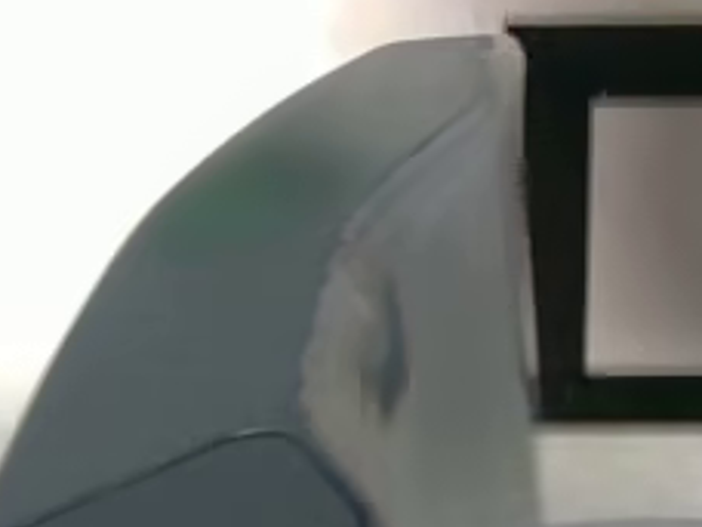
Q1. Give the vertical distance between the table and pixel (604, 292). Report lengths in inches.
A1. Its height is 0.0 inches.

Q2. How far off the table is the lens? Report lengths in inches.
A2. It's 8.8 inches up.

